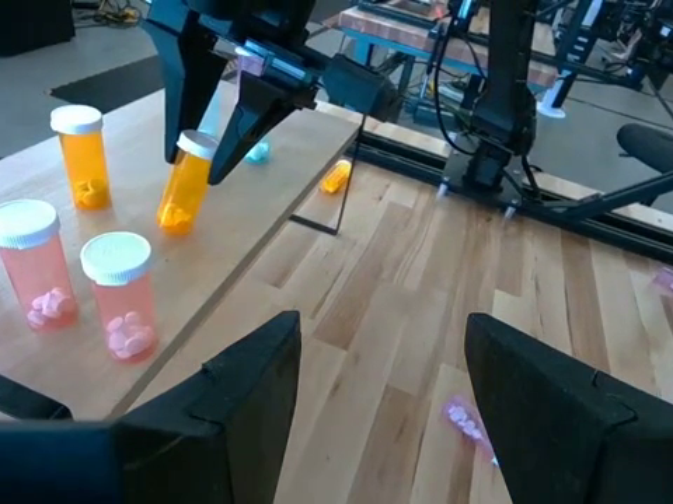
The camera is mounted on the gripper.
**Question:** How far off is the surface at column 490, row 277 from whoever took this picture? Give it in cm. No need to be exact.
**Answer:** 56 centimeters

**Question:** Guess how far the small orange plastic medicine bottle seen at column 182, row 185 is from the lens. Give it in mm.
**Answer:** 282 millimeters

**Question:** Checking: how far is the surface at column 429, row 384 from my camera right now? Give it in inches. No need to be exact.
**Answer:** 17 inches

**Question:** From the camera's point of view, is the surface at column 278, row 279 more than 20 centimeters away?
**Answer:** Yes

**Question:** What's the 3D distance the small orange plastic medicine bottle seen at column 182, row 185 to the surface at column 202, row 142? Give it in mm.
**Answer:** 29 millimeters

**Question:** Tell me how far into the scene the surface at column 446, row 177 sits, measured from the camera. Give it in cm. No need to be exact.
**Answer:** 70 centimeters

